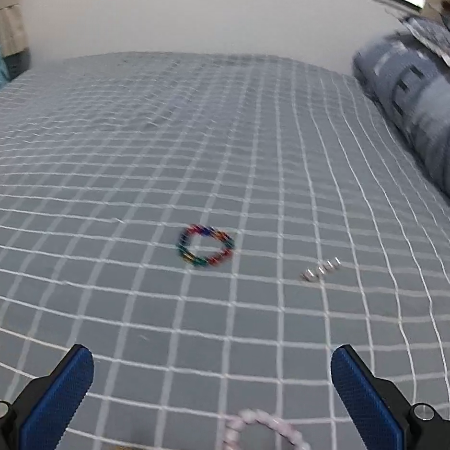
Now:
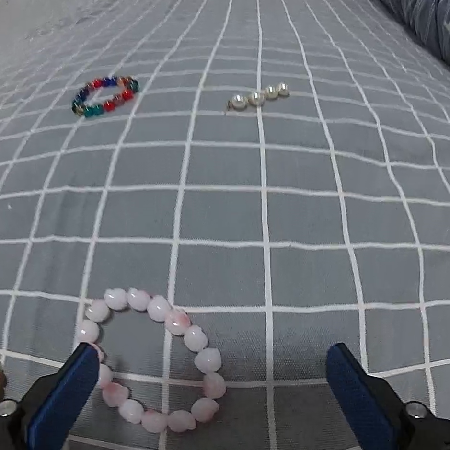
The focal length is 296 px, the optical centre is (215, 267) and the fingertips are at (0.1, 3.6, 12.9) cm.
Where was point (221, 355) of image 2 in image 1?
[310, 445]
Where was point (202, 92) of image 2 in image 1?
[283, 260]
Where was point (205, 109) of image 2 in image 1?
[287, 278]
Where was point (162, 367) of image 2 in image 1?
out of view
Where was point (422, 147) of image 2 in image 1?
[423, 304]
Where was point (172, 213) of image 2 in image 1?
[275, 361]
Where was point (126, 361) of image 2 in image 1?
out of view
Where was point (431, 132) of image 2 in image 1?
[431, 289]
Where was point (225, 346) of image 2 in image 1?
[311, 441]
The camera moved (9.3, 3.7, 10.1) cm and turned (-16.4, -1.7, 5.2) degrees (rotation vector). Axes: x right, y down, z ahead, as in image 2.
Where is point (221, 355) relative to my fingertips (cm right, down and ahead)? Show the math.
Match in image 1: (310, 445)
Lens distortion: too large to triangulate
Estimated depth ≈ 13.5 cm
Right of the camera ≈ 0.3 cm
Down from the camera ≈ 4.2 cm
From the fingertips = (right, down, depth) − fingertips = (0.3, 4.2, 13.5) − (0.1, 3.6, 12.9) = (0.2, 0.6, 0.6) cm
Between the fingers? yes
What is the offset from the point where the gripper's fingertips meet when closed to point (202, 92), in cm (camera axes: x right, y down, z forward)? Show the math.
Match in image 1: (283, 260)
Lens distortion: significant, but it mostly cancels in the depth
Without the rotation = (283, 260) rotated by (16.4, 1.7, -5.2) degrees = (291, 165)
Shift in x = 291 − 202 = 89 px
Pixels from centre = 291 − 215 = 76 px
Depth = (focal length × move right − pixels from centre × move ahead) / shift = (296 × 9.3 − 76 × 10.1) / 89 = (2752.8 − 767.6) / 89 = 1985.2 / 89 = 22.3 cm
Right of the camera ≈ -1.1 cm
Down from the camera ≈ -15.1 cm
From the fingertips = (right, down, depth) − fingertips = (-1.1, -15.1, 22.3) − (0.1, 3.6, 12.9) = (-1.2, -18.7, 9.4) cm
Between the fingers? no
